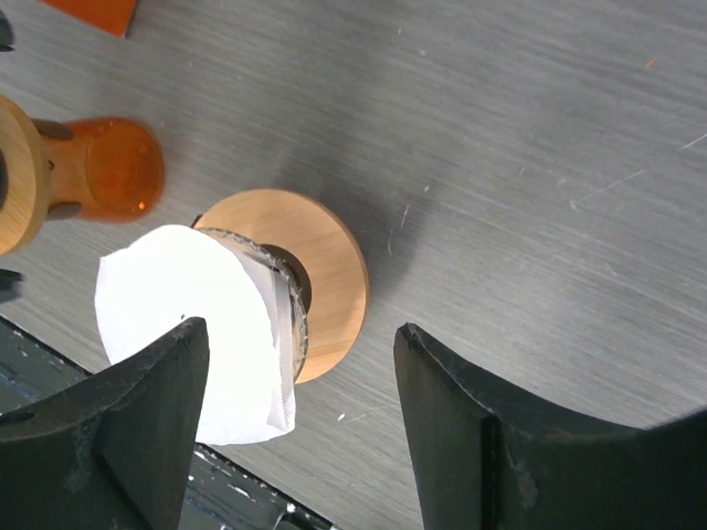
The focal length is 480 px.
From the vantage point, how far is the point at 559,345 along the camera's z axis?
1.132 feet

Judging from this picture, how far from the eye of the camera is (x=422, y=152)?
1.122 ft

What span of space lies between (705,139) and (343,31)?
0.782 feet

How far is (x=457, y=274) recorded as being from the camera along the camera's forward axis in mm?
352

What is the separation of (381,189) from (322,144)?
0.056 m

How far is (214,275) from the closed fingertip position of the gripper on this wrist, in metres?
0.061

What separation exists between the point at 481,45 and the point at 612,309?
19.6 cm

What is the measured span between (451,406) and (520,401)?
0.042ft

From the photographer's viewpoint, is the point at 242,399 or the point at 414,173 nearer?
the point at 242,399

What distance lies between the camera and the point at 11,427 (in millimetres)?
61

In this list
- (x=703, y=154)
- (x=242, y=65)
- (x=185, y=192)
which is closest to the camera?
(x=703, y=154)

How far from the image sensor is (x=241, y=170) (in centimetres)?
37.4

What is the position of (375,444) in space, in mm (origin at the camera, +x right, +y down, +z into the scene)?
(17, 146, 390)

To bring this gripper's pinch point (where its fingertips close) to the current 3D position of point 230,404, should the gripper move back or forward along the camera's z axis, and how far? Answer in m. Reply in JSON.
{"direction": "forward", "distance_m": 0.056}

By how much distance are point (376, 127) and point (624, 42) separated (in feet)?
0.519

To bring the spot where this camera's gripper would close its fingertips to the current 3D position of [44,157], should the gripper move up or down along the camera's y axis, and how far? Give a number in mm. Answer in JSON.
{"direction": "up", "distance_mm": 82}

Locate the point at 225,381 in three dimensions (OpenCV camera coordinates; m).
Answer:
(-0.055, 0.050, 0.201)

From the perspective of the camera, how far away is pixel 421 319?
1.192 ft

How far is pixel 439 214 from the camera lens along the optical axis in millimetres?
347

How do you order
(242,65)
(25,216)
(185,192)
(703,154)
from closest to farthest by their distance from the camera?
(25,216) → (703,154) → (242,65) → (185,192)

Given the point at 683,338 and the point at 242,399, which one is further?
the point at 683,338

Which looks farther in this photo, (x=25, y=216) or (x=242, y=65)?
(x=242, y=65)

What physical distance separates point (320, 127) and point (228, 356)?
8.36 inches

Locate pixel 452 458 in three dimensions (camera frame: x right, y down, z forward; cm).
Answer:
(1.8, 3.7, 9.1)

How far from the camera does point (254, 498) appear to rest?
0.426 meters

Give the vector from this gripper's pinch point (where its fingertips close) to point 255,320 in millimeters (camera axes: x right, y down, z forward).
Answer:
(-23, 3, 43)

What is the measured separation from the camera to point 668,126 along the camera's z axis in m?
0.308
